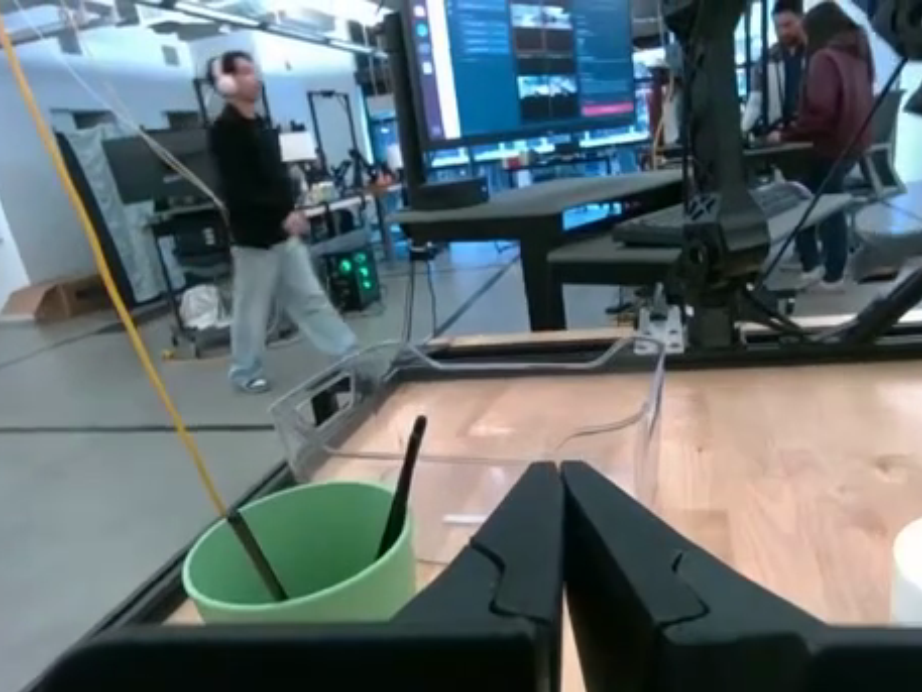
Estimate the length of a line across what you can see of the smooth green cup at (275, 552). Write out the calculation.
Real size ≈ 8.8 cm
Edges: (188, 552), (412, 552)
Apparent size = 412 − 188 = 224 px
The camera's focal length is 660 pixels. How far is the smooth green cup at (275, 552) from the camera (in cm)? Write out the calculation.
Distance = focal length × real size / apparent size = 660 × 8.8 / 224 = 25.9 cm
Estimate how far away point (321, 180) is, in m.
5.127
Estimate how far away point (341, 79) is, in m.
5.405
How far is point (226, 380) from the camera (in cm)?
376.7
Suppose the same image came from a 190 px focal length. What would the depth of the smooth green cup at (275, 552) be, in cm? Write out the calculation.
Distance = focal length × real size / apparent size = 190 × 8.8 / 224 = 7.5 cm
